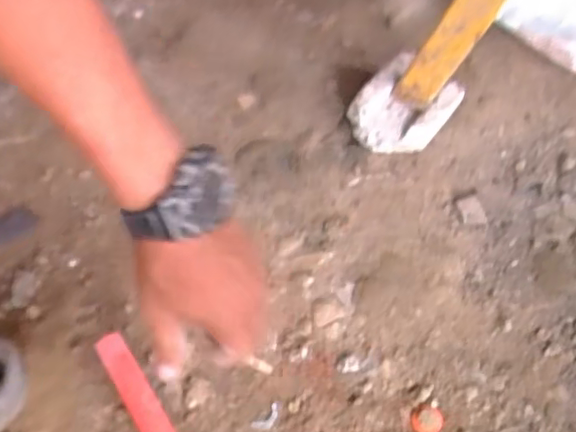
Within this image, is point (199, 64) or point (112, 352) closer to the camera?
point (112, 352)

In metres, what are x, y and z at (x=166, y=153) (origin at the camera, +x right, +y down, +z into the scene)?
(-0.073, -0.038, 0.363)

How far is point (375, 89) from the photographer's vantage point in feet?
2.48

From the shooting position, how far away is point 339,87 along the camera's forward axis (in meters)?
0.85

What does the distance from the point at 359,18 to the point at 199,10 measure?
0.26m

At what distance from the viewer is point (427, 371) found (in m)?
0.63

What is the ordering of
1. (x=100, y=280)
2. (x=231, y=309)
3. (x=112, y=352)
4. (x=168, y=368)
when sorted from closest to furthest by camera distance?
(x=231, y=309), (x=168, y=368), (x=112, y=352), (x=100, y=280)

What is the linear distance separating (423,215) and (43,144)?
489 mm

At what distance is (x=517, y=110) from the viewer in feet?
2.75

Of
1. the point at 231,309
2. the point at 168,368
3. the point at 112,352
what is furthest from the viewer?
the point at 112,352

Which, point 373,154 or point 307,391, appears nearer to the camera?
point 307,391

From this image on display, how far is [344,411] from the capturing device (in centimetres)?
60.2

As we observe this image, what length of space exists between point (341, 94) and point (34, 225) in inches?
17.07

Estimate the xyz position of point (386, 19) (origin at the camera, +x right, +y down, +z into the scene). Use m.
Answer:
(0.153, -0.305, 0.937)

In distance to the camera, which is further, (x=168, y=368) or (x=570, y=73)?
(x=570, y=73)

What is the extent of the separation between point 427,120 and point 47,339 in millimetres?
503

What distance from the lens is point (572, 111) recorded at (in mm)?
835

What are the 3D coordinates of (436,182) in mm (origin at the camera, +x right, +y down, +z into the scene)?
(185, -42, 751)

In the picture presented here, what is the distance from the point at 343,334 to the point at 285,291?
77 mm

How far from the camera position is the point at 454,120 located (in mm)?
812

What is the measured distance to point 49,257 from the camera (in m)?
0.70

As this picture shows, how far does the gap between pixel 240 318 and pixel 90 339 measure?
296mm

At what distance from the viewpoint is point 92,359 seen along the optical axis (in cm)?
62.4
